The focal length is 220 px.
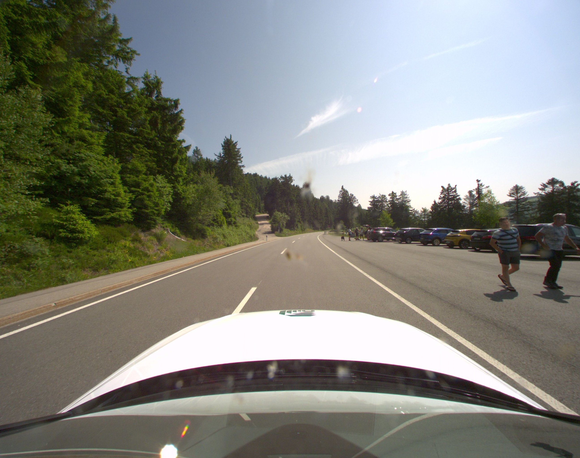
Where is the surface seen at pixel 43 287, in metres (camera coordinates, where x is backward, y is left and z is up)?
(-6.35, 7.33, -1.74)

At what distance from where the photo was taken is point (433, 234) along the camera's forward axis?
18.5 m

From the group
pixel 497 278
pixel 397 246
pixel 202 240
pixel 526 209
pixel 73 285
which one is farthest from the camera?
pixel 526 209

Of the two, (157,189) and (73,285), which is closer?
(73,285)

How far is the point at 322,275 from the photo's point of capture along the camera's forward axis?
6.95 m

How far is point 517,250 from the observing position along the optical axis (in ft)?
17.2

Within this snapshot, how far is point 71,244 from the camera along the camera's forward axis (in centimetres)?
836

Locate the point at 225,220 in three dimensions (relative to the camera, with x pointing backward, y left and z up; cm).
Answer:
(-2812, 884, 90)

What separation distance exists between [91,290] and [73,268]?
3568 mm

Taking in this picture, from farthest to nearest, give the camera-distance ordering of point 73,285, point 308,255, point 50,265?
point 308,255 > point 50,265 > point 73,285

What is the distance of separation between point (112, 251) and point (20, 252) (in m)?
3.06

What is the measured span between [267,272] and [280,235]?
45653 millimetres

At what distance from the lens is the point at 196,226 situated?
21.1m

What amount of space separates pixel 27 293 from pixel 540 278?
44.3 ft

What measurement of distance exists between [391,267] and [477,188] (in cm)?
8422

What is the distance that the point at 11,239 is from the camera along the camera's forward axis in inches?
273

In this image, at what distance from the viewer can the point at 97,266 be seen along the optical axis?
8.55 meters

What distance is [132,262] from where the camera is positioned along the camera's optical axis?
10.00 m

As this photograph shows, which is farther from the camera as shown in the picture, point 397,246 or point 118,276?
point 397,246

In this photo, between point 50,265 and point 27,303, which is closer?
point 27,303

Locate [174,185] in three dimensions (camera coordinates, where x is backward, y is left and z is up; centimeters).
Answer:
(-1919, 1056, 365)

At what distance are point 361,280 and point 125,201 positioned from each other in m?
13.5

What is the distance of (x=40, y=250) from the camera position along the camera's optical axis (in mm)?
7068
